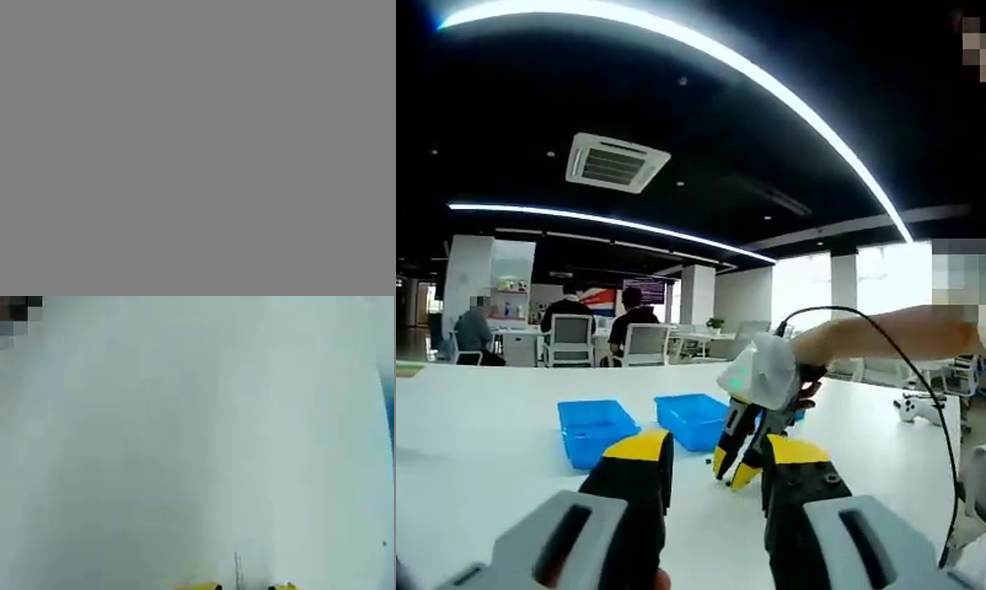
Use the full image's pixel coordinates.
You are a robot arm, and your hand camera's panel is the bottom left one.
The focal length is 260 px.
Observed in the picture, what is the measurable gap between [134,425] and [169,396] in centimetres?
3.0

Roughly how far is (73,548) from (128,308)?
0.685 feet

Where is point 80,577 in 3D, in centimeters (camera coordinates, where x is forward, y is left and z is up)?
(11.8, 6.9, -7.2)

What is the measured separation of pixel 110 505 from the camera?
137mm

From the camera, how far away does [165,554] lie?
0.411 ft

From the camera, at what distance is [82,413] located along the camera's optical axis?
0.164m

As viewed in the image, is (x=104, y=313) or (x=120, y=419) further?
(x=104, y=313)

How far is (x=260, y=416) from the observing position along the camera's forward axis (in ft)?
0.532

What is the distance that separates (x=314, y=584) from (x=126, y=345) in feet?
0.704

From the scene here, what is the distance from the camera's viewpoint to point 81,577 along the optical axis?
0.118 m

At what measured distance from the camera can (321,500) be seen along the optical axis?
13.7 centimetres

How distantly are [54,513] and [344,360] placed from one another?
0.824ft

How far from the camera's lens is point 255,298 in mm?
227

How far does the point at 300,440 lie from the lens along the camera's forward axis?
0.155 meters

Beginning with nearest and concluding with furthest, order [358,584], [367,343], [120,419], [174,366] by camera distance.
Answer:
1. [358,584]
2. [120,419]
3. [174,366]
4. [367,343]

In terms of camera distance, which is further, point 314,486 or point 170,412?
point 170,412

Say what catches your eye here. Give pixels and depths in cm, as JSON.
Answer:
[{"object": "white table", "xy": [154, 416], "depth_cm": 16.2}]

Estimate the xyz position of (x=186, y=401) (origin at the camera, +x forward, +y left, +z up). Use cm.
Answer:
(16.7, 0.7, 2.7)
